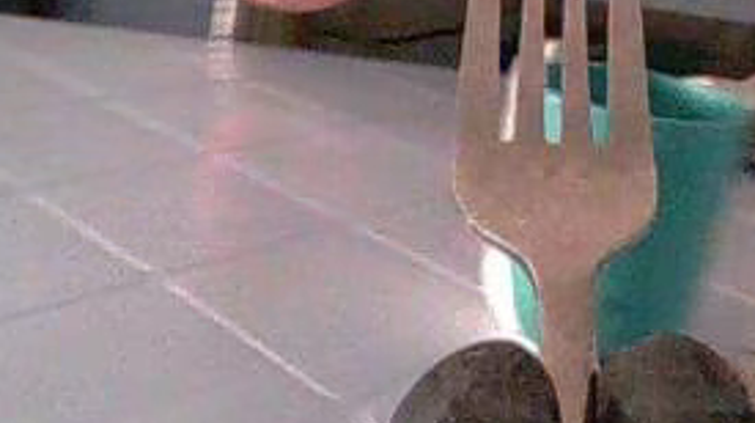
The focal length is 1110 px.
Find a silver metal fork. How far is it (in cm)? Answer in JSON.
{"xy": [561, 199], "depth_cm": 12.8}
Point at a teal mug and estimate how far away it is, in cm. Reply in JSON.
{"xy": [649, 287], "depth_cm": 36.0}
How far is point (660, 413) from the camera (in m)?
0.081
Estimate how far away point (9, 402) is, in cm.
30.4
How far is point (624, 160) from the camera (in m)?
0.132
